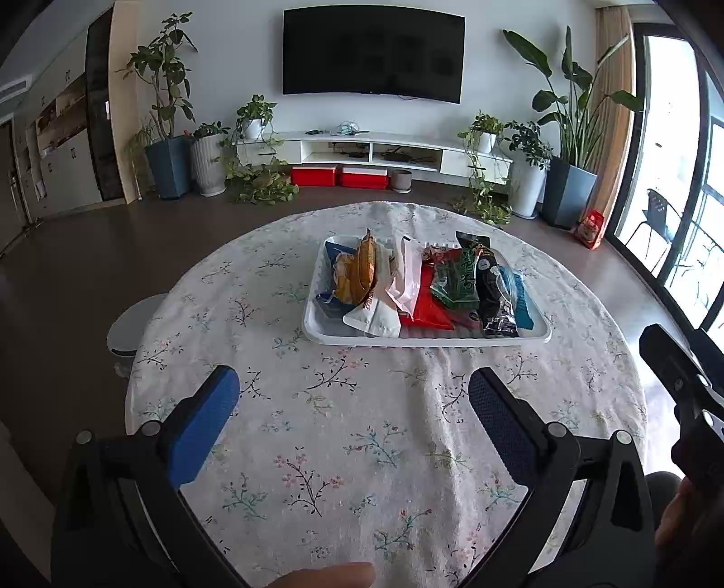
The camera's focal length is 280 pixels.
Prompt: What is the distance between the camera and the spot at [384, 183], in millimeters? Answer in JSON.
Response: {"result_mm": 2005}

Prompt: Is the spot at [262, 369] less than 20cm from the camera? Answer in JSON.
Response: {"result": false}

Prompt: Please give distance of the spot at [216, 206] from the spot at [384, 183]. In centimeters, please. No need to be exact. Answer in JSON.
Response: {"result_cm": 127}

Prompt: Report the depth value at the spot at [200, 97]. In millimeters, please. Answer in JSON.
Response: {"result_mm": 1676}

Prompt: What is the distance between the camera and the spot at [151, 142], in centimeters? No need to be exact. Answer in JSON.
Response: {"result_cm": 174}

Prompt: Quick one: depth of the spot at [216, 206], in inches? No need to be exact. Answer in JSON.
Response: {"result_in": 71}

